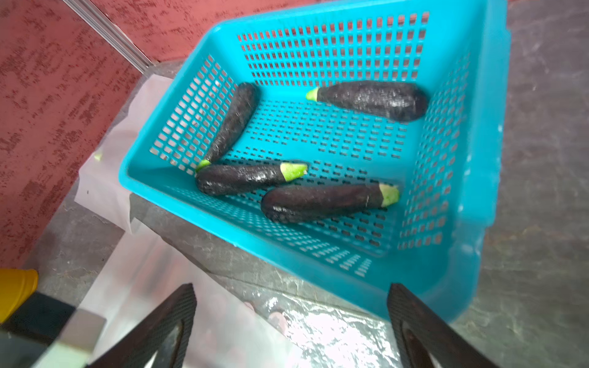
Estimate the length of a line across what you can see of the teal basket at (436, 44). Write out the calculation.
True span ≈ 35.3 cm
Opposite edges: (139, 134), (500, 163)
Span in pixels = √((500 − 139)² + (163 − 134)²) = 362 px
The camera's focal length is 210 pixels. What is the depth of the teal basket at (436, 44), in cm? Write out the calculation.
Distance = focal length × true span / span in pixels = 210 × 35.3 / 362 = 20.5 cm
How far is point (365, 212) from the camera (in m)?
0.23
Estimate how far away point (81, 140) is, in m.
0.55
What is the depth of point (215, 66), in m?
0.33
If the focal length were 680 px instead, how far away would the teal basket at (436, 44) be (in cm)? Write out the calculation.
Distance = focal length × true span / span in pixels = 680 × 35.3 / 362 = 66.3 cm
